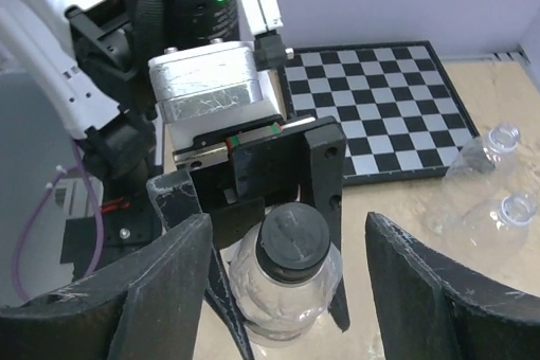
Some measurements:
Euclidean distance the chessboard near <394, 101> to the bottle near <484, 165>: 27.7cm
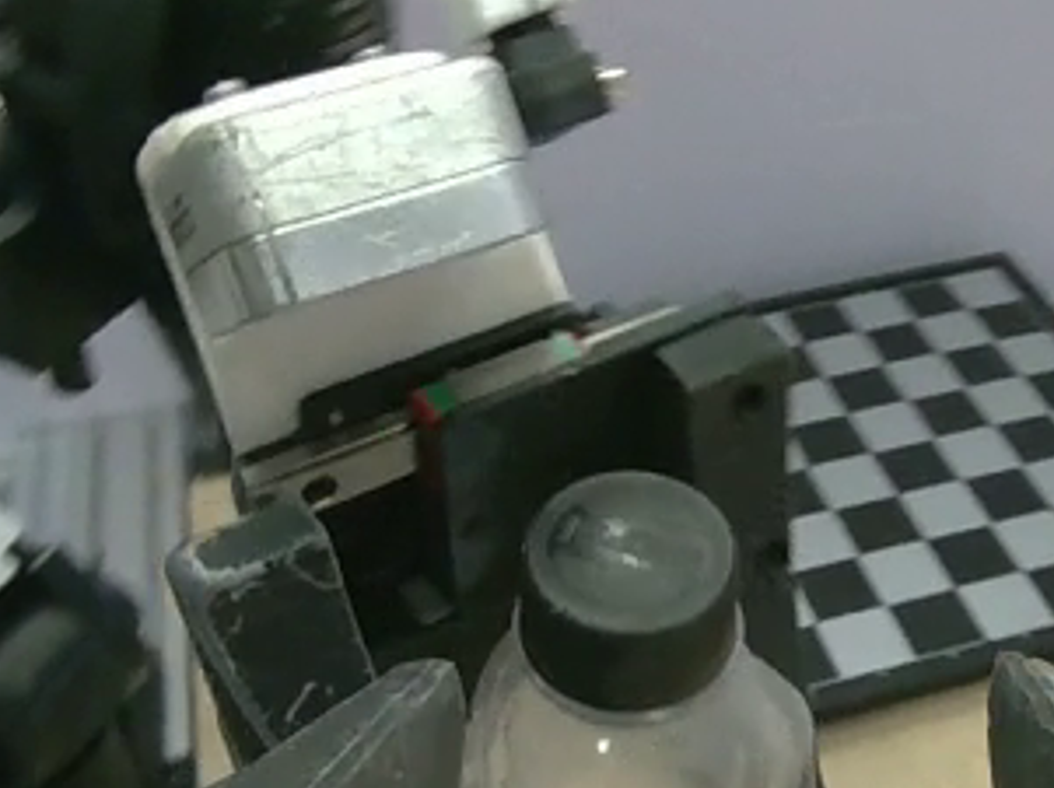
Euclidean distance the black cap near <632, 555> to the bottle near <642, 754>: 3.1cm
